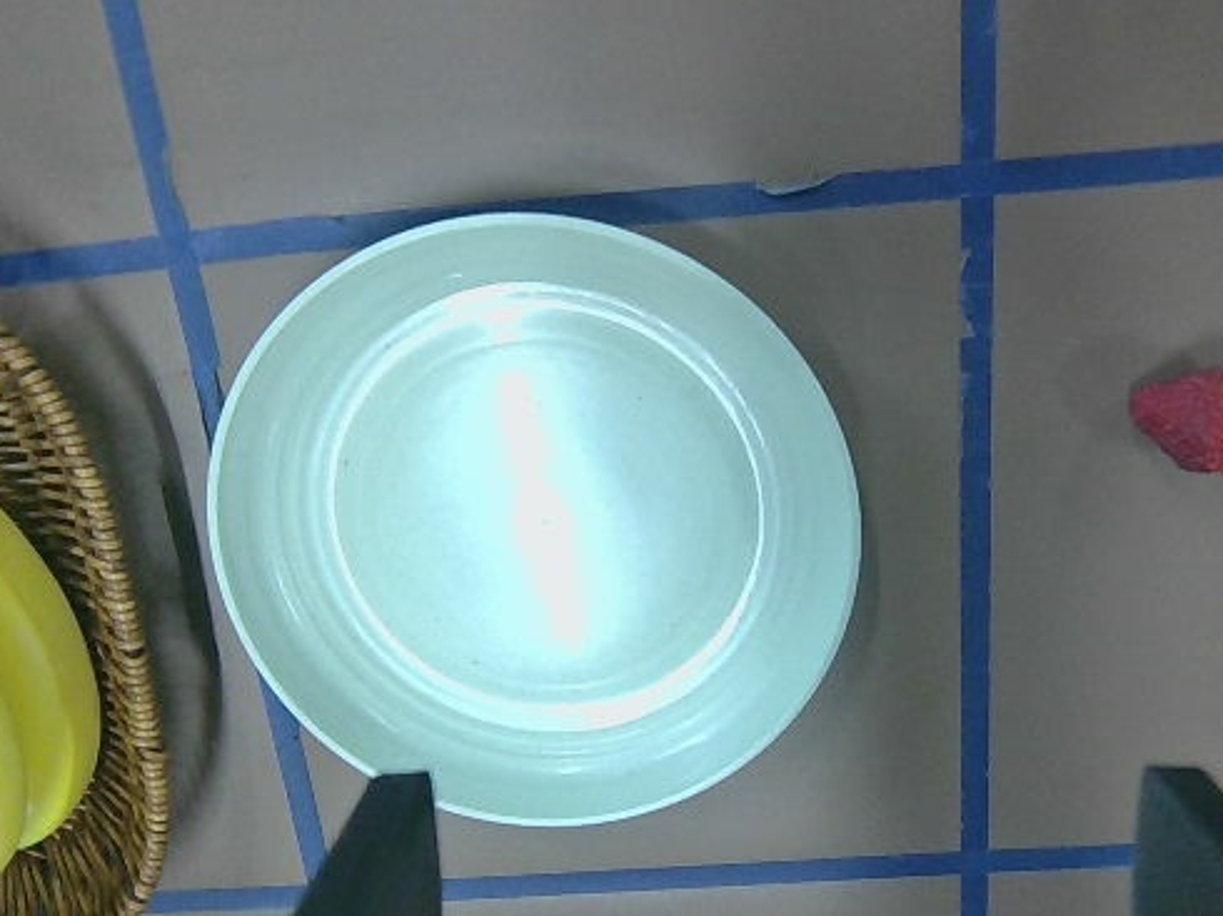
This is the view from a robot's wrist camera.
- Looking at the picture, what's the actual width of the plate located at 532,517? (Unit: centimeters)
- 19.7 cm.
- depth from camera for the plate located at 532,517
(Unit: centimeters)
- 36.8 cm.
